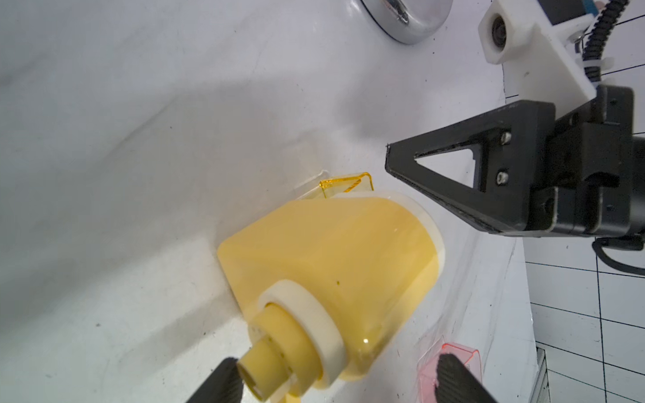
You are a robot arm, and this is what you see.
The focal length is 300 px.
- is the surface at (x=611, y=374) nearer to camera compared to the yellow pencil sharpener at (x=330, y=262)
Format: JSON
- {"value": false}
- Which is closer: the surface at (x=551, y=373), the surface at (x=317, y=26)? Format: JSON
- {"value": "surface at (x=317, y=26)"}
- Figure out whether the surface at (x=609, y=143) or the surface at (x=14, y=373) is nearer the camera. Format: JSON
- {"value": "surface at (x=14, y=373)"}
- What's the camera's distance to the surface at (x=127, y=293) (cm)? A rough figure will do. Format: JSON
- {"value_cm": 12}
- What's the depth to the surface at (x=214, y=169) (cm)? A rough figure will do. Format: JSON
- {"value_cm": 14}
- Measure the straight-line distance from the yellow pencil sharpener at (x=330, y=262) to the surface at (x=317, y=26). Measure in cm. A rough figure will do. Format: JSON
- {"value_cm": 15}
